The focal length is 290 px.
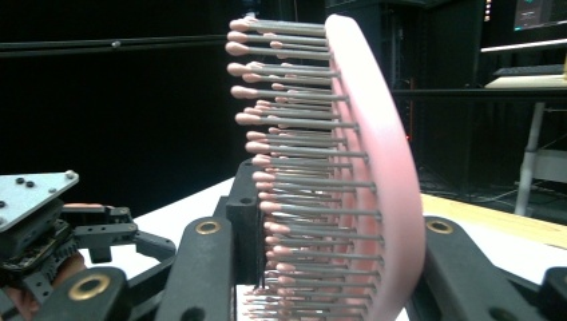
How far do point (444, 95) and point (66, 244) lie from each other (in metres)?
1.10

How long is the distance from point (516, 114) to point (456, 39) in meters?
0.45

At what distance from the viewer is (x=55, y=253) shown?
0.754ft

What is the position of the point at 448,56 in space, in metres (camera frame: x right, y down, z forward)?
(0.839, -0.528, 1.454)

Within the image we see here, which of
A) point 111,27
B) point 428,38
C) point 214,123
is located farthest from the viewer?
point 428,38

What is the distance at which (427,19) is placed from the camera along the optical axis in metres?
1.58

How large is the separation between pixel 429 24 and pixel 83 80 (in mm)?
1664

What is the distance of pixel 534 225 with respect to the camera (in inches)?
16.26

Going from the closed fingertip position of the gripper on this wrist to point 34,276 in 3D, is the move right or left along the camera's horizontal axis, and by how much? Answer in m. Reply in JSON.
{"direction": "left", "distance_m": 0.189}

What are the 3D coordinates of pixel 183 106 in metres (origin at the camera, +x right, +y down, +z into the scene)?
(-0.434, -0.243, 1.277)

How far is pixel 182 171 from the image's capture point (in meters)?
1.33

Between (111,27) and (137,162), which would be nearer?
(111,27)

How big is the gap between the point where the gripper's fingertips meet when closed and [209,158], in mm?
1349

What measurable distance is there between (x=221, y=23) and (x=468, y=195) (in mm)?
1559

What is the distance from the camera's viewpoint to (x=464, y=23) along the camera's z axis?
52.24 inches

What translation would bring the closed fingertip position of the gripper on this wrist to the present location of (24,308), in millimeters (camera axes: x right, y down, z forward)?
(-188, 94, 89)

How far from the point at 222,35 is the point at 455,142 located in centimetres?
133.3

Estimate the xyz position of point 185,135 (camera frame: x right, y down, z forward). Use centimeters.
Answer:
(-43.7, -11.6, 130.4)

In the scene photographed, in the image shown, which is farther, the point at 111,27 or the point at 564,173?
the point at 564,173

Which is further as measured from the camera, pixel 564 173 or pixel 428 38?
pixel 428 38

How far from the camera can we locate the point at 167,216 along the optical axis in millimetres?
525

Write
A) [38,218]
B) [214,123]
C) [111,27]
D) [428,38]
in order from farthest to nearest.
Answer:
[428,38], [214,123], [111,27], [38,218]

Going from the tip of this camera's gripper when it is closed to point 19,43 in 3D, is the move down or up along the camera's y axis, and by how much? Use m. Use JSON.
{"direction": "up", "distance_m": 0.367}

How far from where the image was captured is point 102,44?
1.01 metres

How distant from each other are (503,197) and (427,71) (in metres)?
0.83

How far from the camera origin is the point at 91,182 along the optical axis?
1.07m

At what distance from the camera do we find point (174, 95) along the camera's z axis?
124.1cm
